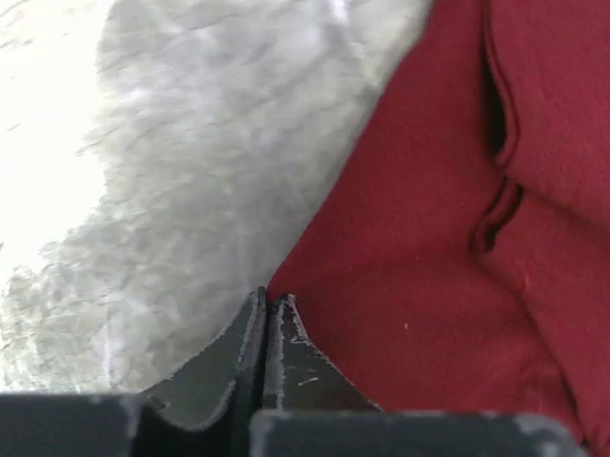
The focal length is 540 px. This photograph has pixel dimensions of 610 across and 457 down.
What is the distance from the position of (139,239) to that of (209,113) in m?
0.04

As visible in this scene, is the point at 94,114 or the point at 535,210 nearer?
the point at 94,114

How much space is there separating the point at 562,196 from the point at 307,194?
0.249 ft

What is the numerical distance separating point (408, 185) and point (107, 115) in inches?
3.37

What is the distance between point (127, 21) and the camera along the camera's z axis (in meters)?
0.14

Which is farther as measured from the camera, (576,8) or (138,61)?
(576,8)

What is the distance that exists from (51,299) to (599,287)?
0.558 ft

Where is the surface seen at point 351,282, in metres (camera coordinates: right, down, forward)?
(0.013, 0.016, 0.158)

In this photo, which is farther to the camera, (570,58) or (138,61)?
(570,58)

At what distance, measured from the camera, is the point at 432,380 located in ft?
0.56

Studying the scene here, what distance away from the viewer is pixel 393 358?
16.6 cm

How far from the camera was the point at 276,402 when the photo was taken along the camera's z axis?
7.6 centimetres

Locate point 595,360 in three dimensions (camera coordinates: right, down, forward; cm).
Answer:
(9.9, 4.5, 18.2)

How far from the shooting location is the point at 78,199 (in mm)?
143

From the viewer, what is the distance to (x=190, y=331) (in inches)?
6.15

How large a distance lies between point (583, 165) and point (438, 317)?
0.202 feet

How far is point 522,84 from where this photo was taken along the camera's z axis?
0.16 metres

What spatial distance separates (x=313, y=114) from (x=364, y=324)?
0.06 metres

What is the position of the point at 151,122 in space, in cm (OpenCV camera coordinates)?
(-4.1, -2.9, 14.5)

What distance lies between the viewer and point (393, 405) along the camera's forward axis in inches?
6.65

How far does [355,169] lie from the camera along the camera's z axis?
155 mm
